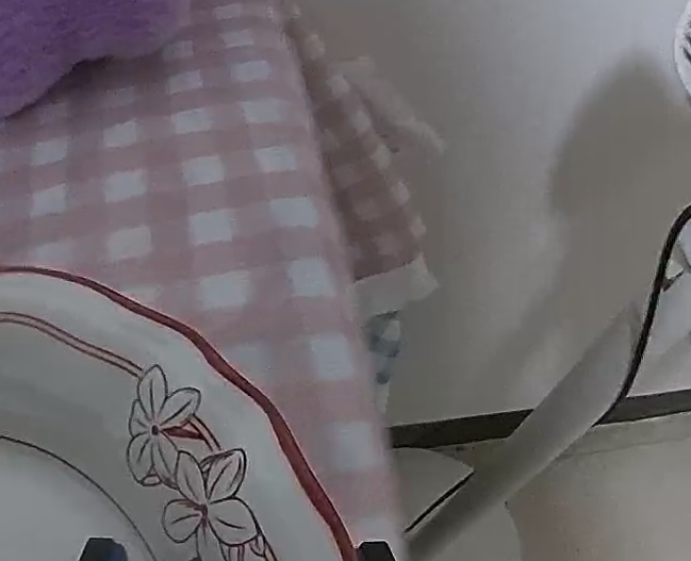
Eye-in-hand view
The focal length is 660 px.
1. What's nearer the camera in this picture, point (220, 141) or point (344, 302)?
point (344, 302)
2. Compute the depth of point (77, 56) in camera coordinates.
20.9 centimeters
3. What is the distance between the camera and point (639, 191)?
49.8 centimeters
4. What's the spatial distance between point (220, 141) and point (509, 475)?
42.2 centimeters
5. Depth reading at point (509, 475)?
52.8 centimeters
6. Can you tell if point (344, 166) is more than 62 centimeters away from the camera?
no
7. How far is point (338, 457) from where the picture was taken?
14.8 centimeters
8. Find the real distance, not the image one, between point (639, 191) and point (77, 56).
43.9 centimeters
